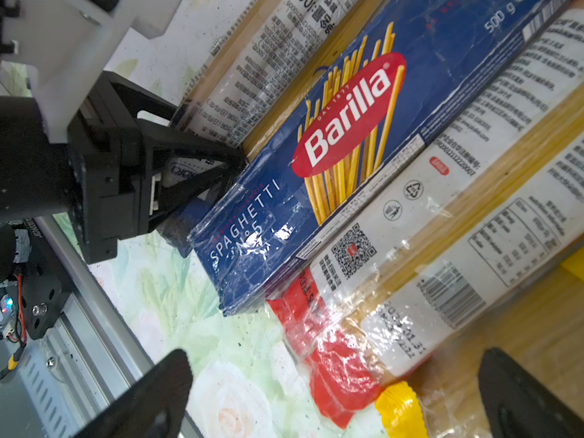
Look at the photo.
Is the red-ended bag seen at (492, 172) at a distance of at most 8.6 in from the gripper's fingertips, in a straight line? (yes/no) Yes.
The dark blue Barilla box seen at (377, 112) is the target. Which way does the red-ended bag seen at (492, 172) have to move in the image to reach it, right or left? Left.
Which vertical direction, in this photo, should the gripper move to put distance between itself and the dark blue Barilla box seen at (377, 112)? Down.
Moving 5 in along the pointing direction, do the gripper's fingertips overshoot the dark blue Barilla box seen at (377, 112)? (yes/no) Yes.
